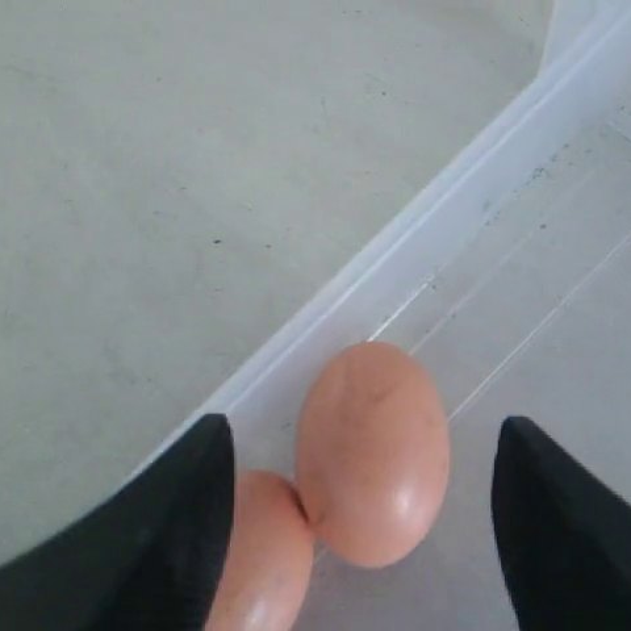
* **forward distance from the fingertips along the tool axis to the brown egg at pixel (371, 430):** 0.037 m
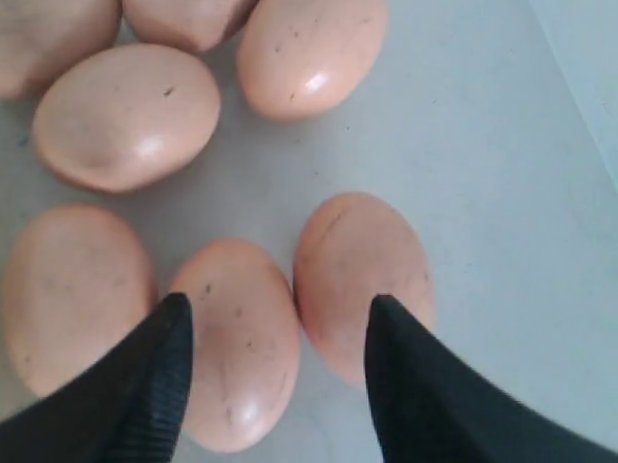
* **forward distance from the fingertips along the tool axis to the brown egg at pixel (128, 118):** 0.039 m
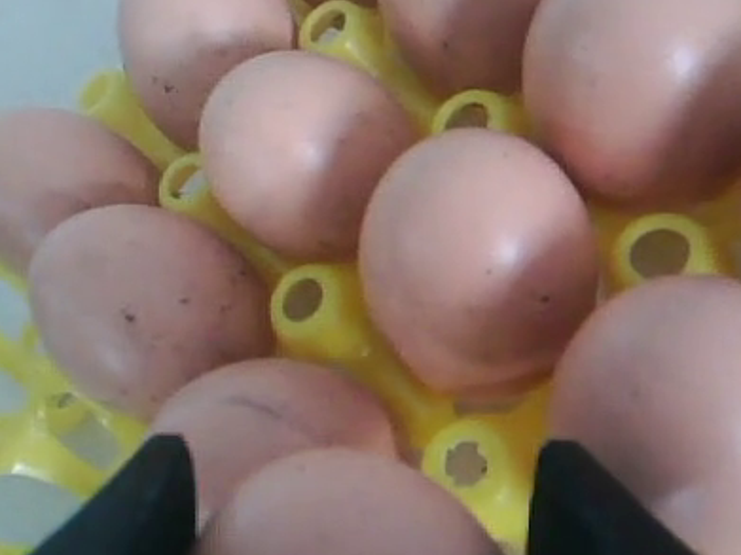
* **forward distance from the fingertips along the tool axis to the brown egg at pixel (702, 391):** 0.009 m
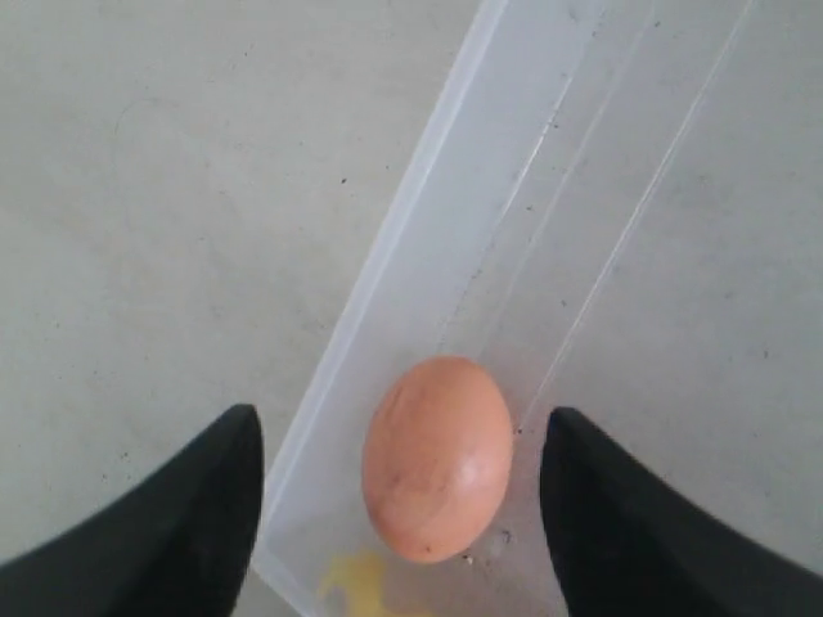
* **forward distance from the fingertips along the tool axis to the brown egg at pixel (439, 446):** 0.042 m
